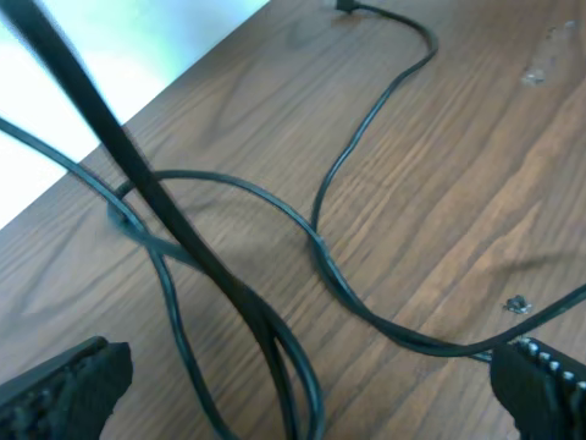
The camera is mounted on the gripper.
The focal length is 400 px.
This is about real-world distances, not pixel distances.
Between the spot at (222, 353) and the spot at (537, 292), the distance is 170mm.
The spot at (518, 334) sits 185mm from the camera.
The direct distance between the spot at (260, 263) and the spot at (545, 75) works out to 245mm.
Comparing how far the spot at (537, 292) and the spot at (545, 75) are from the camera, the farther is the spot at (545, 75).
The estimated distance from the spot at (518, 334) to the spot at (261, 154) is 211mm.
